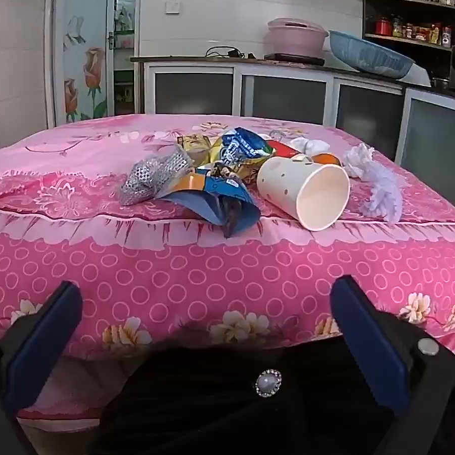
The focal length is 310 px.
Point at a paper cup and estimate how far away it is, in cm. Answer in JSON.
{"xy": [304, 189], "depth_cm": 27.6}
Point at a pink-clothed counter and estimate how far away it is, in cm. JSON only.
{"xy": [156, 271], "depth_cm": 24.2}
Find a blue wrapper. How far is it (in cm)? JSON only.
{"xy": [216, 201], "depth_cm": 26.9}
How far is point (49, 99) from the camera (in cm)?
191.2
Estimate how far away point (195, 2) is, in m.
1.675
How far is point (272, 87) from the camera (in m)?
1.380
